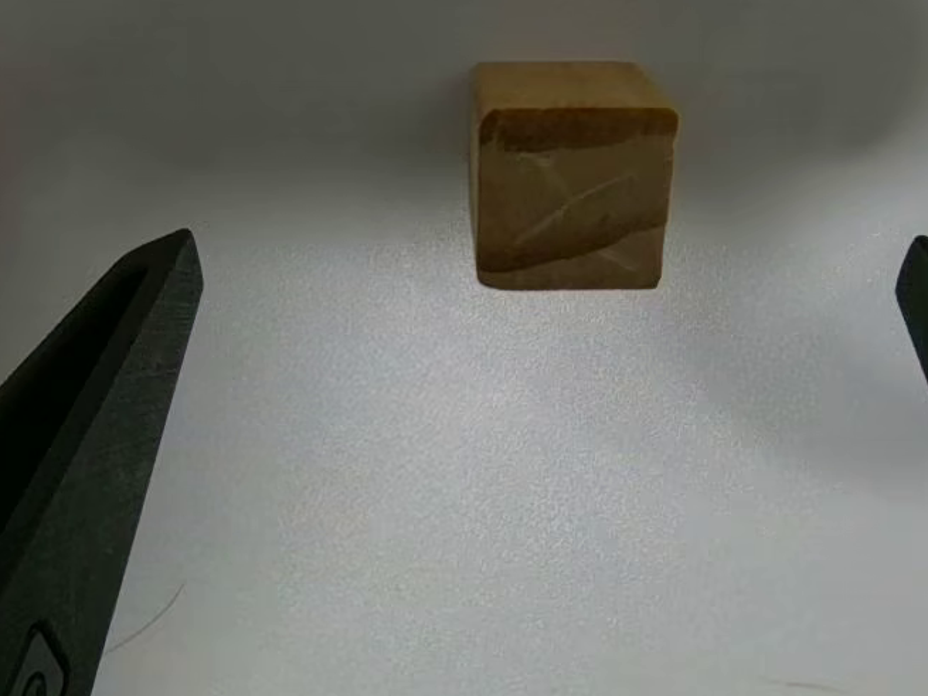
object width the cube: 2.7 cm
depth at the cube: 12.0 cm
